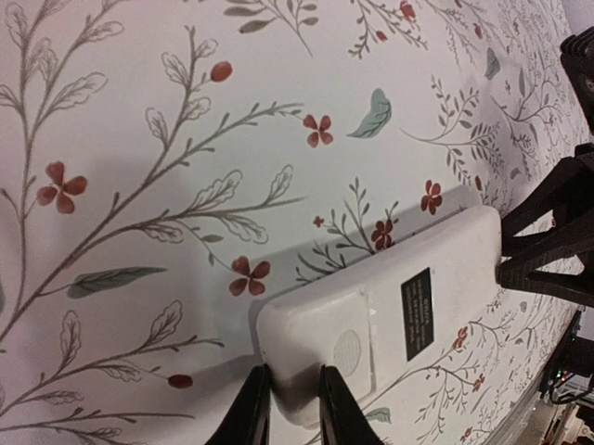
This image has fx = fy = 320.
[request] fingertips—the remote control at x=435, y=277 distance in mm?
[reply] 67mm
